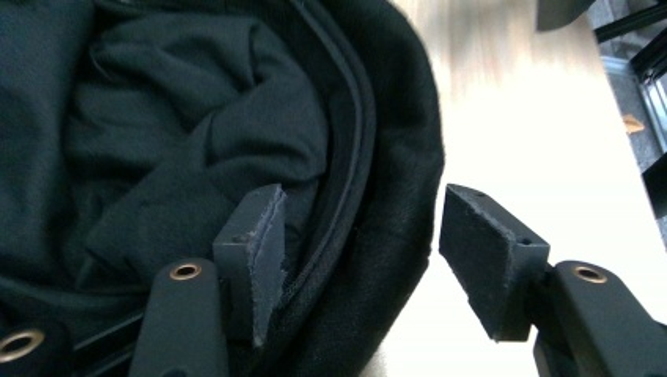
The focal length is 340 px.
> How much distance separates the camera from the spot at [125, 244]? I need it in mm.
Close to 99 mm.
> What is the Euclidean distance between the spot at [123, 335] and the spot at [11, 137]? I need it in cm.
They're about 8.6 cm apart.
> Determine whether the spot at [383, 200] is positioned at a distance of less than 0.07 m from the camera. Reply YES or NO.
NO
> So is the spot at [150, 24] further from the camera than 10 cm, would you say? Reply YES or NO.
YES
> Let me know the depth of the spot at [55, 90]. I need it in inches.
Approximately 4.4 in.
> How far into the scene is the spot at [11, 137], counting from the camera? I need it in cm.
It's roughly 10.9 cm from the lens.
